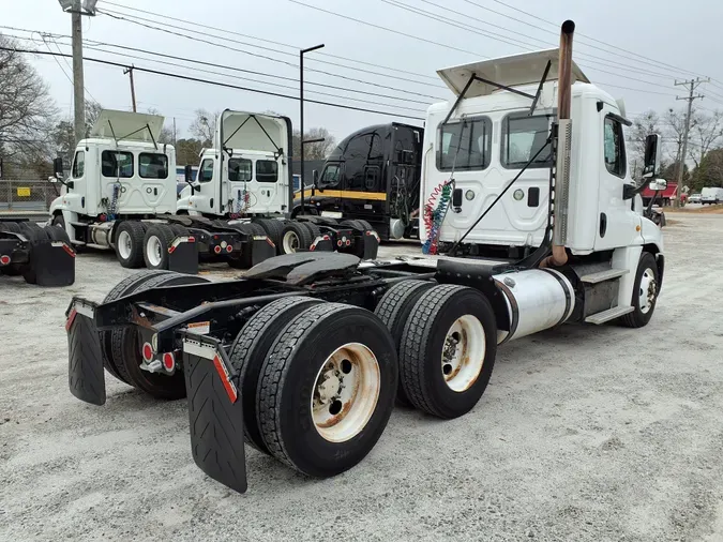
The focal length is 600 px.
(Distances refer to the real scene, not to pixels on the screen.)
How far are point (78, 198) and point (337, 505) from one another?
12.2 m

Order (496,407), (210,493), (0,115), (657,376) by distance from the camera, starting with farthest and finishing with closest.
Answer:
(0,115)
(657,376)
(496,407)
(210,493)

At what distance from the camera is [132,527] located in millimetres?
2754

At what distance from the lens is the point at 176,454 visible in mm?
3523

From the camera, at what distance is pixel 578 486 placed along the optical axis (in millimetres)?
3215

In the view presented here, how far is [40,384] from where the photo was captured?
4.70 metres

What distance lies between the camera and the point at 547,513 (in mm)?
2939

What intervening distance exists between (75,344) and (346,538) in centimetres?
207

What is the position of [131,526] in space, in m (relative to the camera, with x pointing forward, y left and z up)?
(2.76, 1.06, -1.18)

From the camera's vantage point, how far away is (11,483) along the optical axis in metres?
3.14

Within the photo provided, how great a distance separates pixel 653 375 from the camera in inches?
208

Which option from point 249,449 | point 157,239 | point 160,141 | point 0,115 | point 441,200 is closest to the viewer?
point 249,449

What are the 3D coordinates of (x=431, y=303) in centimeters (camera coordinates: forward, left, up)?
(403, -47, -22)

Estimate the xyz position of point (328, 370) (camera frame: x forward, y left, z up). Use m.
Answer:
(3.36, 0.19, -0.56)

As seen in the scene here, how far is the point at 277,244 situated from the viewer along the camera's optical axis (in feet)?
42.2

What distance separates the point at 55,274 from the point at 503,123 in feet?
23.7

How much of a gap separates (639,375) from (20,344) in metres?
5.87

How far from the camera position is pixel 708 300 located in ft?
30.4

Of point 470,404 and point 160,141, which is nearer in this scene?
point 470,404

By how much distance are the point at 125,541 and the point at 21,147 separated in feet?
136

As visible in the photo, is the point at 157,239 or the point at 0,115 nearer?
the point at 157,239

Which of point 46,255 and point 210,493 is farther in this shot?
point 46,255

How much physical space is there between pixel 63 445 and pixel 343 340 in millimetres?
1867
